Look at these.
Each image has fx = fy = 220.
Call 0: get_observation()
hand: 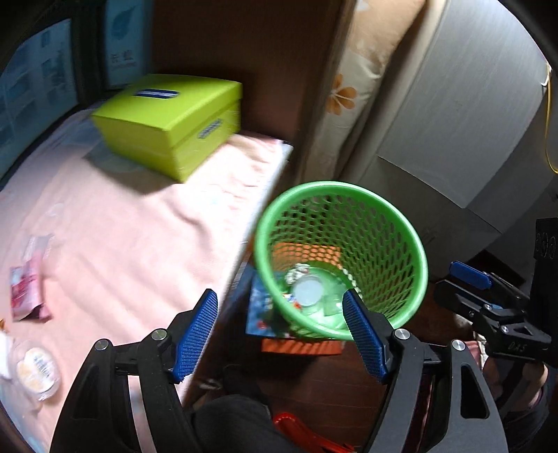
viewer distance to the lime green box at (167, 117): 18.4 cm
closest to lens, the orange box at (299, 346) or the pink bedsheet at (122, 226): the pink bedsheet
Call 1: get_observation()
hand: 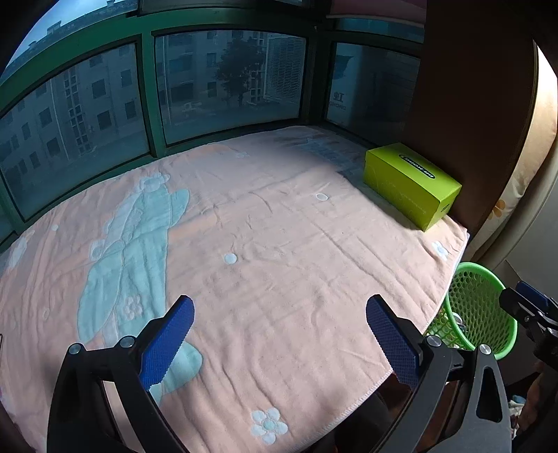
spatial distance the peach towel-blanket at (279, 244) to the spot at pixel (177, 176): 33.1 cm
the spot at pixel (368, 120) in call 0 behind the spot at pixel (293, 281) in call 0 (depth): 15.0 cm
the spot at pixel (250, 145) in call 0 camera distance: 29.6 cm
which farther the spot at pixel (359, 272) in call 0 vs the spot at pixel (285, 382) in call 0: the spot at pixel (285, 382) in call 0
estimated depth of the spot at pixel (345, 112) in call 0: 52.0 cm
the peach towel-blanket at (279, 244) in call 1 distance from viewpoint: 33.8 cm
